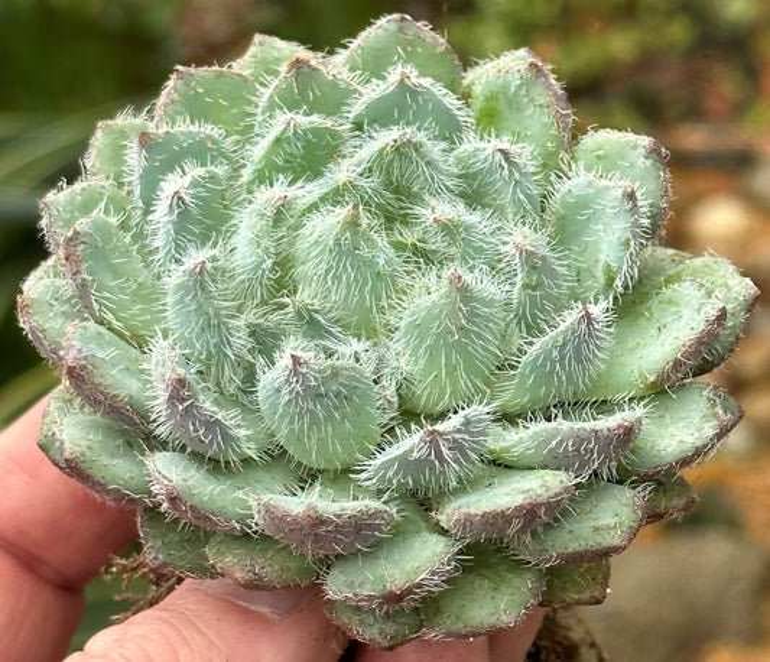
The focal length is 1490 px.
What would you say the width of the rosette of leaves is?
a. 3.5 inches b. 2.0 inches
a
